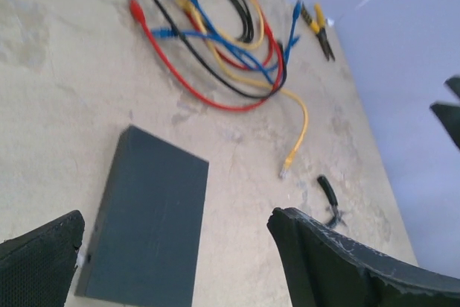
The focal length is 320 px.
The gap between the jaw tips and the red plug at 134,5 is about 0.34 metres.
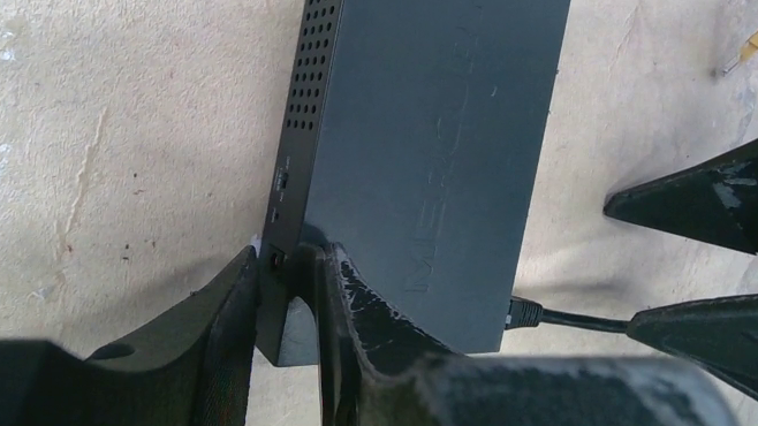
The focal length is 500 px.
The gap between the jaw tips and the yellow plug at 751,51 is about 0.31 metres.
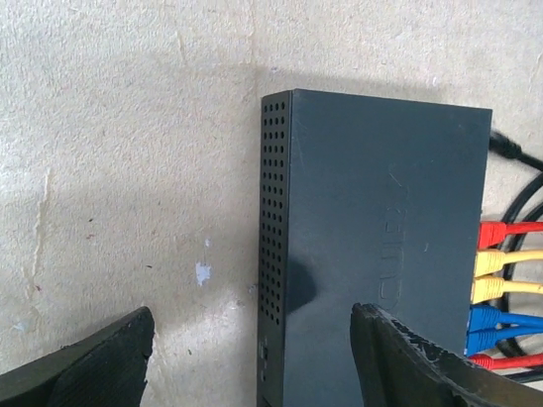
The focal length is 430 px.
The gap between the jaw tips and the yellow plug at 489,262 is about 0.13 metres.
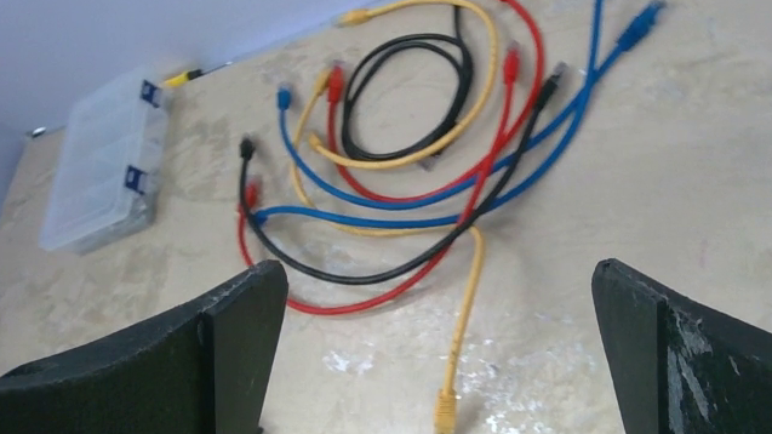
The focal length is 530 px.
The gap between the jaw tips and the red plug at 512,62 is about 0.30 metres.
